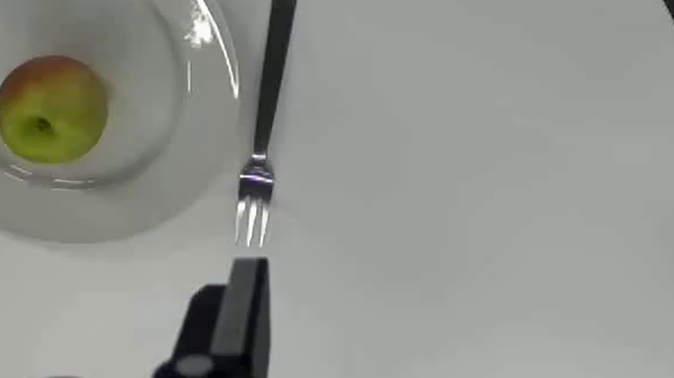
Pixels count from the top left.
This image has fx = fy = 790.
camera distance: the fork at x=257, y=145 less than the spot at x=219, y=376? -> nope
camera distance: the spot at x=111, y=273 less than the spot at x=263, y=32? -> nope
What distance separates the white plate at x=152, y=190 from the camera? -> ~22.5 inches
